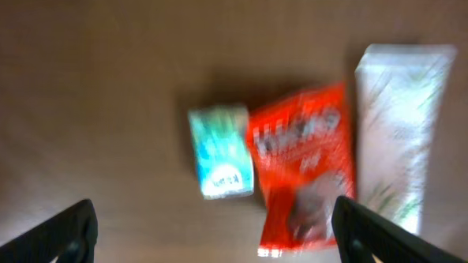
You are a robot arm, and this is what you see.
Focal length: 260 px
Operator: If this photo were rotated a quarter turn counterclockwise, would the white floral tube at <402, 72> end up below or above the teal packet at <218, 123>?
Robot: Above
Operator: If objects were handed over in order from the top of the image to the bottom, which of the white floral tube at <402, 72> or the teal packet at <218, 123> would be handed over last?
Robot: The teal packet
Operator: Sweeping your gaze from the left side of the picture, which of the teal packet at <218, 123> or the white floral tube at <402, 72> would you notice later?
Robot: The white floral tube
